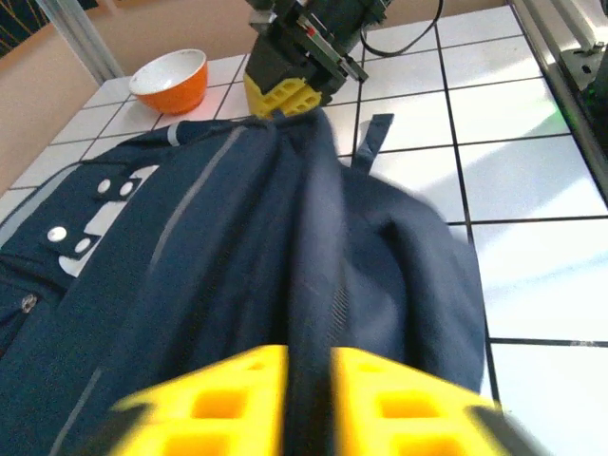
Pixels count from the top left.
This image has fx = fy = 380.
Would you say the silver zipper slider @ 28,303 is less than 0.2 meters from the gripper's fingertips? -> No.
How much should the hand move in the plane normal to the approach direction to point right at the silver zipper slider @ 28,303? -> Left by 0.214 meters, down by 0.107 meters.
